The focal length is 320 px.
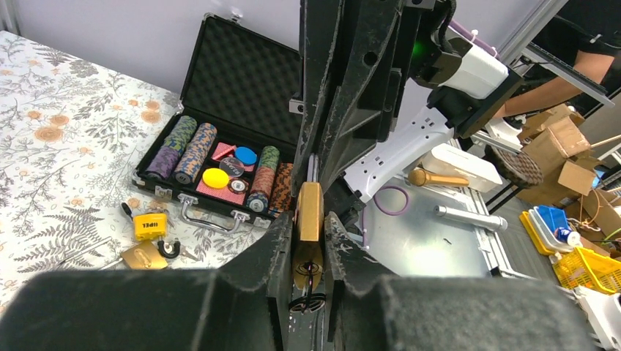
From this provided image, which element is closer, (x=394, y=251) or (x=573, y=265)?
(x=394, y=251)

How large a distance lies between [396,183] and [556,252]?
2325mm

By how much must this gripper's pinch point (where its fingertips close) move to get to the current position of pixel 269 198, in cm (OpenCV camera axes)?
(-8.4, 2.1, 48.4)

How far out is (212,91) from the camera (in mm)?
691

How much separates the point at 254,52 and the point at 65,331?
0.714 metres

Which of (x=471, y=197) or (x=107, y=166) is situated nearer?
(x=107, y=166)

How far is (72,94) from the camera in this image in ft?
2.113

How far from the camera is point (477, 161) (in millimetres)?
1026

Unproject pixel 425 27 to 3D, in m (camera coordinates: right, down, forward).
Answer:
(0.099, -0.133, 0.275)

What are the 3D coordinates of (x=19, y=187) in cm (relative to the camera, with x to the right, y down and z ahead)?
(-45.8, 1.4, 48.7)

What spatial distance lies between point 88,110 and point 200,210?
1.053 feet

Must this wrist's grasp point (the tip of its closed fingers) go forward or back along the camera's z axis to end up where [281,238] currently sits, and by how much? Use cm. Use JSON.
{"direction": "back", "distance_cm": 4.3}

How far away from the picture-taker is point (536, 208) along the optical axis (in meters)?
2.601

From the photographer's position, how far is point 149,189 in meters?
0.549

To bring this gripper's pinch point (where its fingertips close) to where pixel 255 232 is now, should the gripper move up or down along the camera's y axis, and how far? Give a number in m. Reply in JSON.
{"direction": "down", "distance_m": 0.084}

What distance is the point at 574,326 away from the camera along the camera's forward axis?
0.101ft

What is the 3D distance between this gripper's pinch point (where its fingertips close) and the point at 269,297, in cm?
7.9

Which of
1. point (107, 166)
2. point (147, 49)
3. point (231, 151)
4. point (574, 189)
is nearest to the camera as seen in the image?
point (107, 166)

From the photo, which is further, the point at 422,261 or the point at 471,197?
the point at 471,197

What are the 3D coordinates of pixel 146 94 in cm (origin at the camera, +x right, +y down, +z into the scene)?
(-38.6, -19.6, 72.8)

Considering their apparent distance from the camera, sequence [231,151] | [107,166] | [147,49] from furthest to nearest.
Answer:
[147,49]
[231,151]
[107,166]

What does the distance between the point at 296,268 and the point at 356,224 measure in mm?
602

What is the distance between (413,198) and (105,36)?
85.7cm

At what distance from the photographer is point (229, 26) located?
0.651 meters

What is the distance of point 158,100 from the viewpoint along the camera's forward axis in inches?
28.79

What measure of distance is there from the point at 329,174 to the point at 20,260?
0.491 m

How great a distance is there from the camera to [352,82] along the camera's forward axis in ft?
0.549
